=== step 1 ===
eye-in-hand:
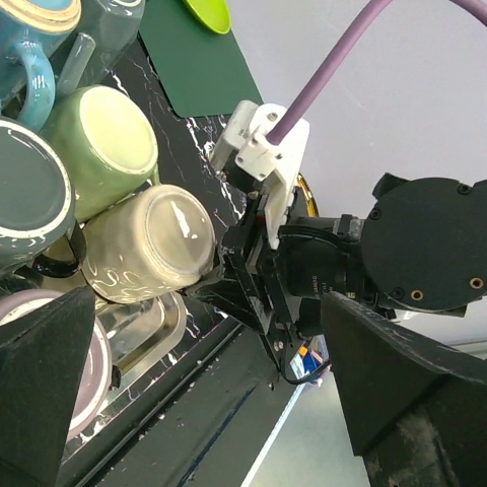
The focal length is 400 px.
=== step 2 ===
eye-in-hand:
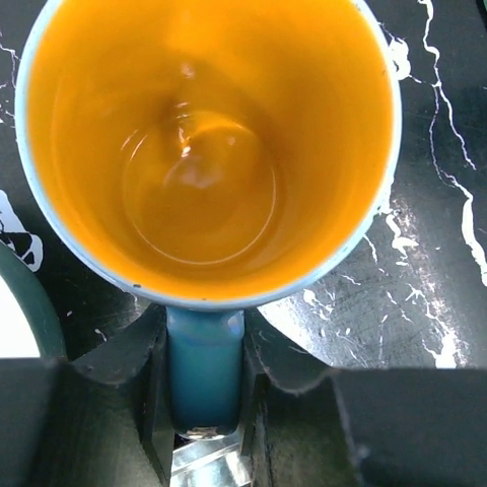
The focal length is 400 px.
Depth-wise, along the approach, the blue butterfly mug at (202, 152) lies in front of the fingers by 0.041 meters.
